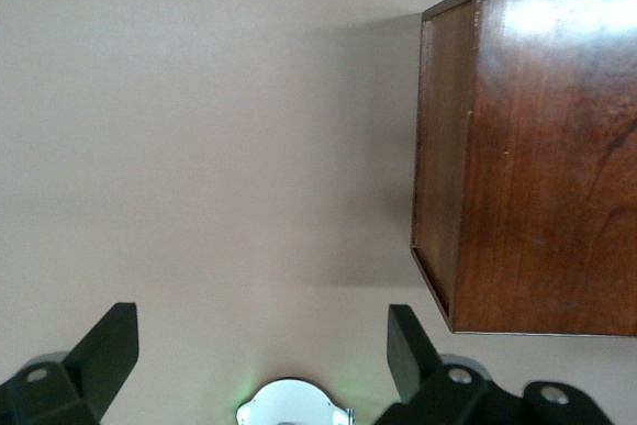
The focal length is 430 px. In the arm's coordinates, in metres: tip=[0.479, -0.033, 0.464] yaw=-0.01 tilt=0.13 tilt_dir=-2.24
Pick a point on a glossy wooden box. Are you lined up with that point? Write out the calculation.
Glossy wooden box: pixel (525, 208)
Going straight down, the gripper lands at: (307, 148)
Error right in the image ~ 0.217 m
Error up in the image ~ -0.029 m
Image right, in the arm's axes = (cos(yaw), sin(yaw)) = (cos(-0.01), sin(-0.01)) = (1.000, -0.010)
Image up, in the arm's axes = (-sin(yaw), cos(yaw)) = (0.010, 1.000)
Move = error right * image right + error up * image up = 0.217 * (1.000, -0.010) + (-0.029) * (0.010, 1.000) = (0.217, -0.031) m
Goal = tip + move = (0.479, -0.033) + (0.217, -0.031) = (0.696, -0.064) m
Length of the move = sqrt(0.217**2 + (-0.031)**2) = 0.219 m
Lined up (within 0.02 m)? 0.219 >= 0.02, so no
